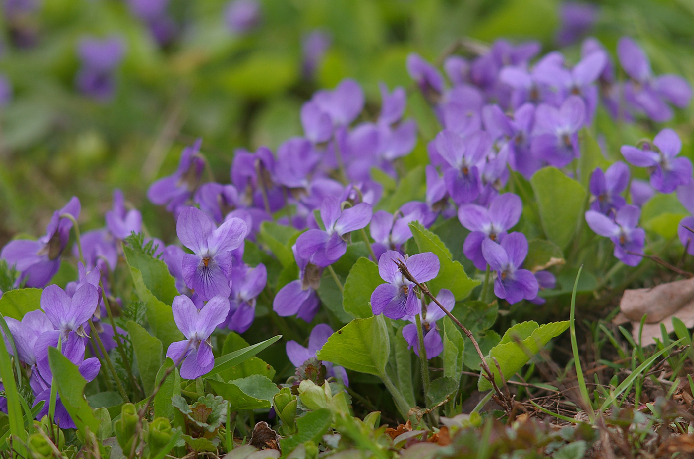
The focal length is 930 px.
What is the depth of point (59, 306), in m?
0.217
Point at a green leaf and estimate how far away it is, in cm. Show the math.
Position in the image: (154, 294)
Endpoints: (140, 252), (172, 342)
Apparent size = sqrt((172 - 140)^2 + (342 - 252)^2) = 96 px
Real size ≈ 2.5 cm
Distance = focal length * real size / apparent size = 930 * 2.5 / 96 = 24.2 cm
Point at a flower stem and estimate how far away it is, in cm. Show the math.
Position in the image: (108, 362)
Endpoints: (88, 320), (128, 402)
Apparent size = sqrt((128 - 88)^2 + (402 - 320)^2) = 91 px
Real size ≈ 2.2 cm
Distance = focal length * real size / apparent size = 930 * 2.2 / 91 = 22.5 cm
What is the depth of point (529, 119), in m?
0.264
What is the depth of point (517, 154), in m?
0.267
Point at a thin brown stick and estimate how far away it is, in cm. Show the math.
Position in the image: (459, 325)
Endpoints: (395, 259), (509, 405)
Apparent size = sqrt((509 - 395)^2 + (405 - 259)^2) = 185 px
Real size ≈ 4.2 cm
Distance = focal length * real size / apparent size = 930 * 4.2 / 185 = 21.1 cm
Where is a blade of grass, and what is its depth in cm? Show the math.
Position in the image: (577, 353)
Endpoints: (581, 265), (591, 422)
Apparent size = sqrt((591 - 581)^2 + (422 - 265)^2) = 157 px
Real size ≈ 3.6 cm
Distance = focal length * real size / apparent size = 930 * 3.6 / 157 = 21.3 cm
